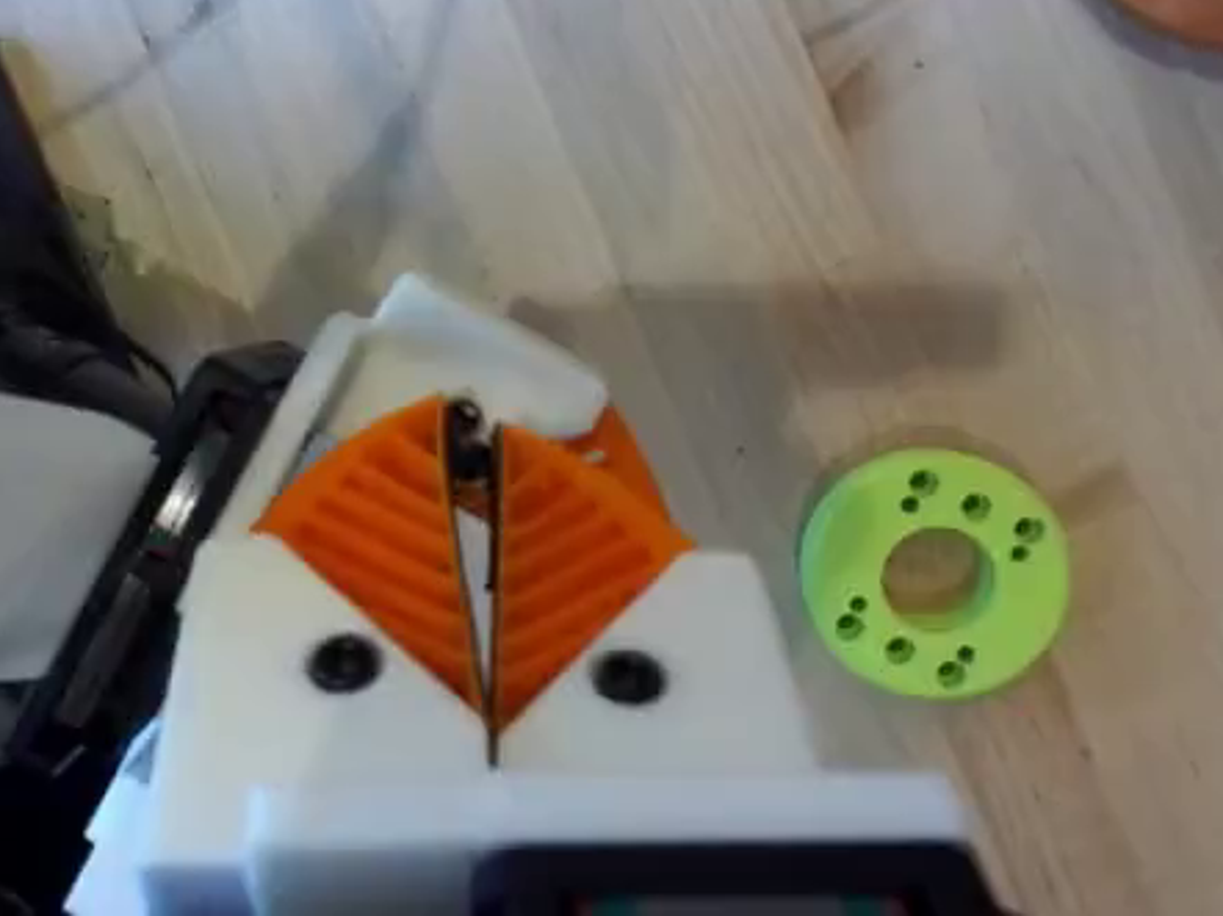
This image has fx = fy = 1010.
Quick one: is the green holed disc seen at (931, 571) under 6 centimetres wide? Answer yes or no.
no

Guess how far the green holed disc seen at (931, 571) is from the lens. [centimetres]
37 centimetres, roughly.

